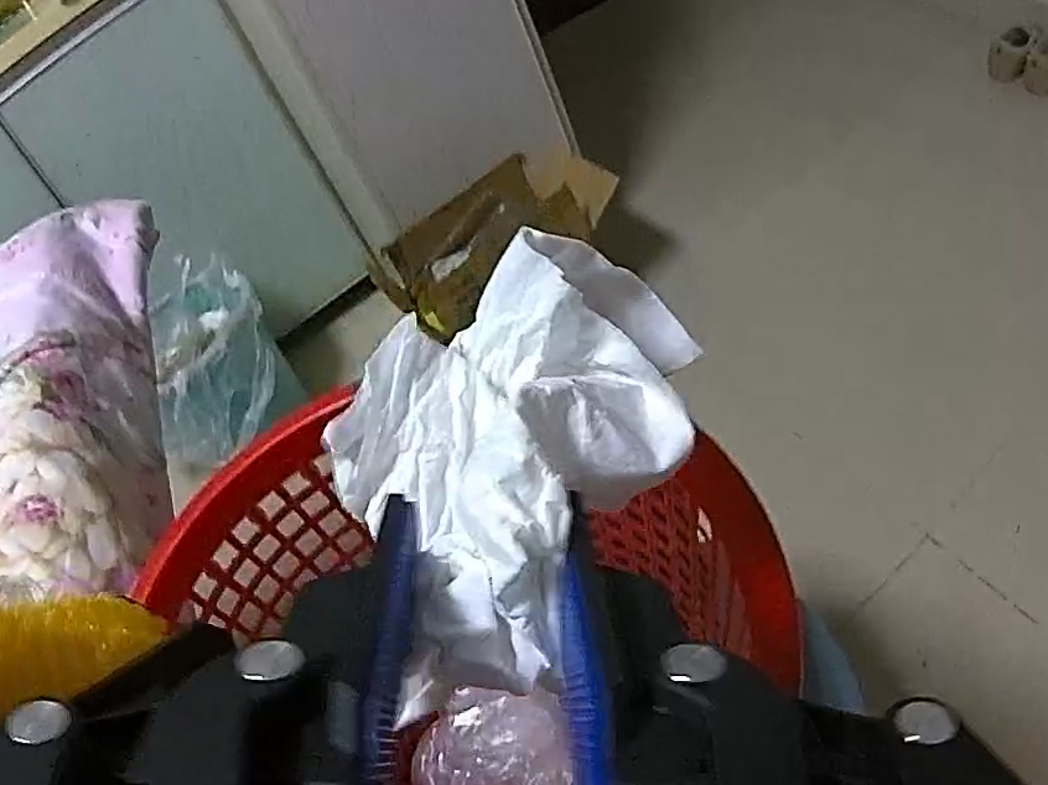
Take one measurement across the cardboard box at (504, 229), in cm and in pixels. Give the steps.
Real size ~ 35.3 cm
Endpoints: (398, 306), (596, 164)
Apparent size = sqrt((596 - 398)**2 + (306 - 164)**2) = 244 px
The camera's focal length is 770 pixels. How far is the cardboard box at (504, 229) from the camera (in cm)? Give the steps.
Depth = focal length * real size / apparent size = 770 * 35.3 / 244 = 111.4 cm
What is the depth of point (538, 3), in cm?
196.8
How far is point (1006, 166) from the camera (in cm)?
107.6
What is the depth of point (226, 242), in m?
1.232
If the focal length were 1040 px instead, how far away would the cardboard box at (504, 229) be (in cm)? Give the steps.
Depth = focal length * real size / apparent size = 1040 * 35.3 / 244 = 150.5 cm
